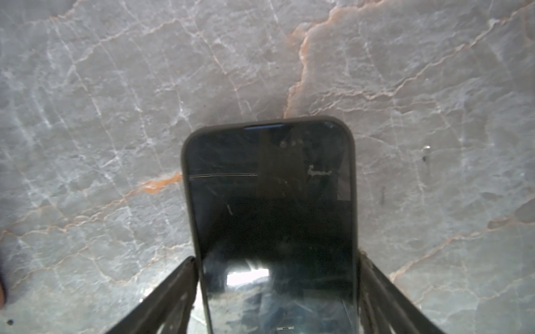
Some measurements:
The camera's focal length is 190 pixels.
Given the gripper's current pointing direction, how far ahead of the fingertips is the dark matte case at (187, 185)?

1.0 centimeters.

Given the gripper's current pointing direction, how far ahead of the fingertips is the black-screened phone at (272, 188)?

0.7 centimeters.

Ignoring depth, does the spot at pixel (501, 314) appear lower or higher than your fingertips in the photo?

Lower.

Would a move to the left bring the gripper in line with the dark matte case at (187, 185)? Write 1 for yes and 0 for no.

1

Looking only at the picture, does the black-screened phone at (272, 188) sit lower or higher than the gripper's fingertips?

Higher.

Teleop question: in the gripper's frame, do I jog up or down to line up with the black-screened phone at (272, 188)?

Up.

